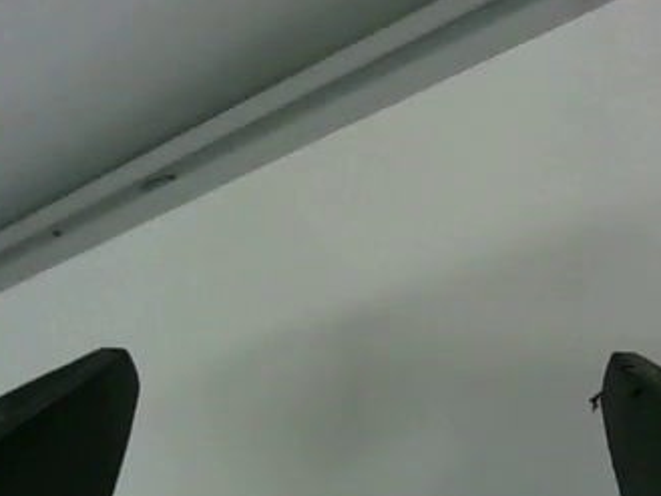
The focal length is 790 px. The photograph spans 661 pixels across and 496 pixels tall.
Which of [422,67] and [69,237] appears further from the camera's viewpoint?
[69,237]

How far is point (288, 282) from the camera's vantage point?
0.304 metres

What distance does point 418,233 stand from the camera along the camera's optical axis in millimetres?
272

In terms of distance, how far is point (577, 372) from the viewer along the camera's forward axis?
23.5cm

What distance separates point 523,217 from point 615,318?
1.72 inches

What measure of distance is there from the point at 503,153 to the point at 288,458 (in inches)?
5.48

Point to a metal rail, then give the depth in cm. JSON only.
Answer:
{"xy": [250, 119], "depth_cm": 33.4}

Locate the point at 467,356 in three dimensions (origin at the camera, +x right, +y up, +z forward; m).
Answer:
(0.046, -0.036, 0.258)

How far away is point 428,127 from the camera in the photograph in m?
0.273

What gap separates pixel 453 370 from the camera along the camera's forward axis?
0.854 ft

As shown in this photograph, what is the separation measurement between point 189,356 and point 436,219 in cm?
12.6

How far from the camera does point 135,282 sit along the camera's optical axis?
0.352 m

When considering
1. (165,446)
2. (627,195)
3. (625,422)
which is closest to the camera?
(625,422)

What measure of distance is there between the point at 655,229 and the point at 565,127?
4.4 cm

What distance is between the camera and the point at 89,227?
375 mm

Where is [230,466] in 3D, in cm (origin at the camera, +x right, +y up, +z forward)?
(-4.0, -8.8, 31.4)

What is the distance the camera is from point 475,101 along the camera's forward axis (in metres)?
0.263

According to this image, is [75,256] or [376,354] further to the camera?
[75,256]
